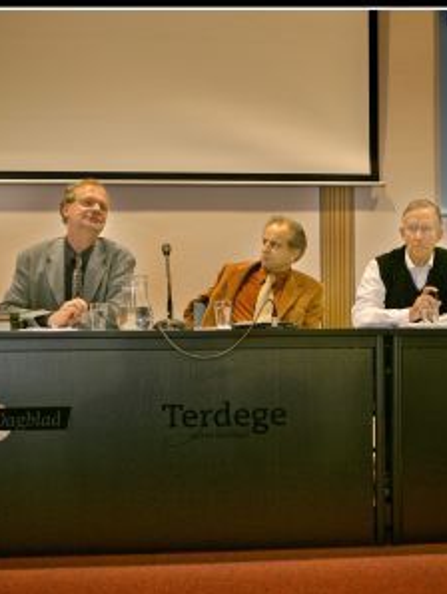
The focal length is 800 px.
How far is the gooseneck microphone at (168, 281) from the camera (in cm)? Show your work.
Edge pixels: (165, 242), (169, 328)
Physical size across the view ≈ 26.0 cm
Size in the image = √((169 - 165)² + (328 - 242)²) = 86 px
Depth = focal length × physical size / size in the image = 800 × 26.0 / 86 = 241.9 cm
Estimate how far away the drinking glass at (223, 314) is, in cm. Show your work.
Edge pixels: (222, 299), (222, 329)
Physical size across the view ≈ 10.0 cm
Size in the image = 329 - 299 = 30 px
Depth = focal length × physical size / size in the image = 800 × 10.0 / 30 = 266.7 cm
